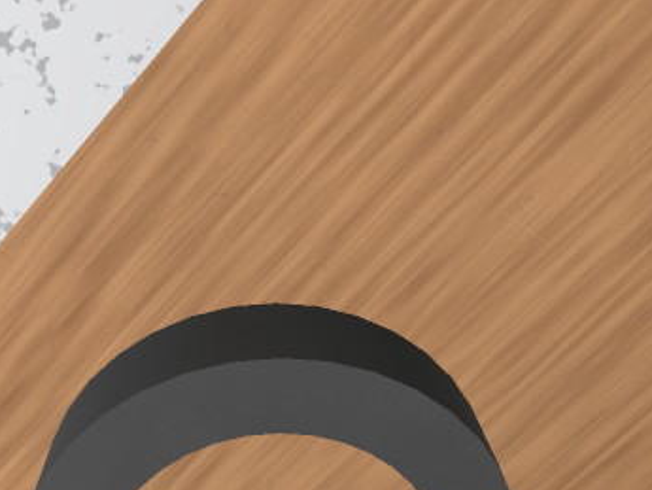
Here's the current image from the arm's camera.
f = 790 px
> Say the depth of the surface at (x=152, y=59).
6.2 inches.
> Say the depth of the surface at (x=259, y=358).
6.3 inches.
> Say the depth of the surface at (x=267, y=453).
7.8 inches.
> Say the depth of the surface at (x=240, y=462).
7.8 inches.
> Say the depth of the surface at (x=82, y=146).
6.4 inches.
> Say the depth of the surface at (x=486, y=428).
7.9 inches.
